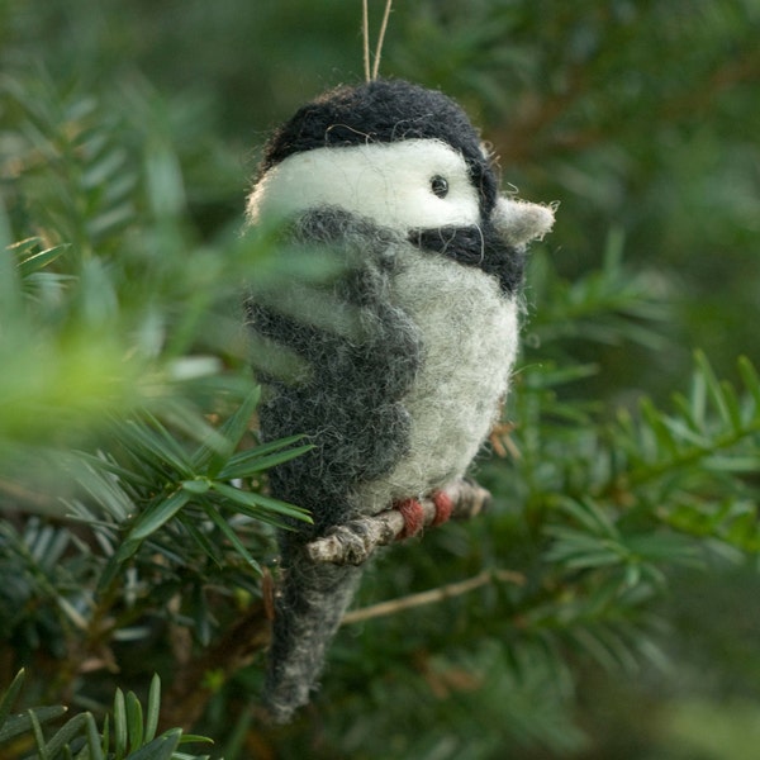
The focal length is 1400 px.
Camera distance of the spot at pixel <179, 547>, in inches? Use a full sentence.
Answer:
Relative to the camera, the spot at pixel <179, 547> sits at a depth of 10in.
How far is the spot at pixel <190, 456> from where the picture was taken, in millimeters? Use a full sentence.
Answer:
The camera is separated from the spot at pixel <190, 456> by 232mm.
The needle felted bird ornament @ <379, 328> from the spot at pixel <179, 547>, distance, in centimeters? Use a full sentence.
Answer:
The actual distance between the needle felted bird ornament @ <379, 328> and the spot at pixel <179, 547> is close to 5cm.
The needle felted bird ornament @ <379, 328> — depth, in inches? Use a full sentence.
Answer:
The distance from the camera to the needle felted bird ornament @ <379, 328> is 9in.
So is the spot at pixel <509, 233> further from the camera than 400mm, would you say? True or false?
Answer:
False
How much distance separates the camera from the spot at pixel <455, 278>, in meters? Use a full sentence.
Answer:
Along the camera's viewing axis, the spot at pixel <455, 278> is 0.25m out.
